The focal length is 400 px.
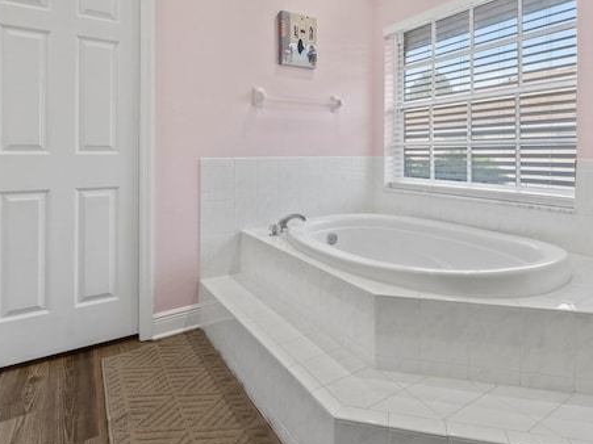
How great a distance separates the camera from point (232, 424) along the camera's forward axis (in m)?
1.56

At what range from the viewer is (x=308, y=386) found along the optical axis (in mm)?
1299

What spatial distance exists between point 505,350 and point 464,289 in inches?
8.9

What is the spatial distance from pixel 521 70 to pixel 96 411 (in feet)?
8.71

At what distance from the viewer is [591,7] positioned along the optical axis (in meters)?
1.78

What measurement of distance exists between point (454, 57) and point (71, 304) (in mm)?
2686

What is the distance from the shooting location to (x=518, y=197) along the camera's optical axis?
2.18 m

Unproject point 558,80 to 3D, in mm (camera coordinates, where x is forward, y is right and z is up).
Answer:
(1972, 1365, 736)

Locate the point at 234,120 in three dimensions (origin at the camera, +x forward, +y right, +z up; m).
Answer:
(2.49, -0.38, 0.64)

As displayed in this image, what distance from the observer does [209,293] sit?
2.29m

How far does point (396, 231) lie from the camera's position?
265 cm

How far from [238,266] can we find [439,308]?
4.92ft

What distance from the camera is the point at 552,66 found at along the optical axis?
1.99 meters

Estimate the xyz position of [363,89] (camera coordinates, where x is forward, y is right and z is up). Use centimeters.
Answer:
(305, 53, 103)

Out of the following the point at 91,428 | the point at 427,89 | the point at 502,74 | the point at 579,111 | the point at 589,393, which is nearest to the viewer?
the point at 589,393

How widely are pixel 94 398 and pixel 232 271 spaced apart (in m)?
1.00

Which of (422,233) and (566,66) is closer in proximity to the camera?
(566,66)

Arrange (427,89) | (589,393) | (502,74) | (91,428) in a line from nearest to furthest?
(589,393) → (91,428) → (502,74) → (427,89)

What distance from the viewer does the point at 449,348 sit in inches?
52.8

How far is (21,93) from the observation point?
6.34ft

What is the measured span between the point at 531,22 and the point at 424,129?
3.07ft

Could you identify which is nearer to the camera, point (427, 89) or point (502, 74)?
point (502, 74)

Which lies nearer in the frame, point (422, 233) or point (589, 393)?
point (589, 393)
